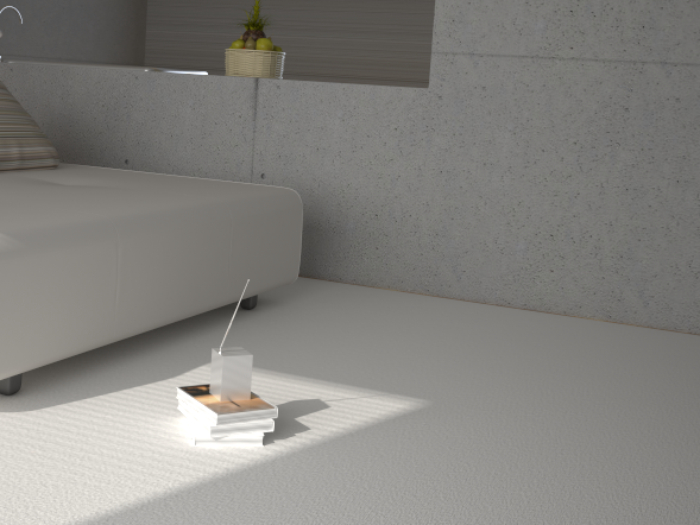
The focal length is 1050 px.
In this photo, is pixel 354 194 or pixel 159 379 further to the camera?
pixel 354 194

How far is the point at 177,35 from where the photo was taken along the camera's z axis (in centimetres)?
1022

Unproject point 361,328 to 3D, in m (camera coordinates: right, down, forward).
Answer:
(0.05, 0.27, 4.39)

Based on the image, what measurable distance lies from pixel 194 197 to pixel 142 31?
6.68 metres

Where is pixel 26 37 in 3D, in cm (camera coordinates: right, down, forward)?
(-275, -191, 871)

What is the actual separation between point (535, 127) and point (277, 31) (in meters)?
5.36

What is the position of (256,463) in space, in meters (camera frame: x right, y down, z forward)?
(-0.25, 0.52, 2.76)

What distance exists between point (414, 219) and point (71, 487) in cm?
297

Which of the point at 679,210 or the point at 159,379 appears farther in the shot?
the point at 679,210

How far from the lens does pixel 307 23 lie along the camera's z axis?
9.68 metres

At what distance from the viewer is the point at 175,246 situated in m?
3.75

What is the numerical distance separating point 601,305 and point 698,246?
0.50 m

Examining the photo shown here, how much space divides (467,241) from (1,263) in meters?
2.71

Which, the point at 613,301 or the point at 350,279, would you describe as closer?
the point at 613,301

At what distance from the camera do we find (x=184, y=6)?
33.3 ft

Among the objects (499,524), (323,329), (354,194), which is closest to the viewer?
(499,524)

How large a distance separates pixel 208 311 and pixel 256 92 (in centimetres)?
147

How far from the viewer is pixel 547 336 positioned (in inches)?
177

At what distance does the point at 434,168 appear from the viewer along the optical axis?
5.13 meters

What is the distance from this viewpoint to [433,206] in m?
5.16

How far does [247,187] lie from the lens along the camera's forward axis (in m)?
4.67

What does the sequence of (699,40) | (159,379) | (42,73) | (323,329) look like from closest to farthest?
(159,379), (323,329), (699,40), (42,73)

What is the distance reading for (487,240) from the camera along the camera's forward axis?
16.7 ft
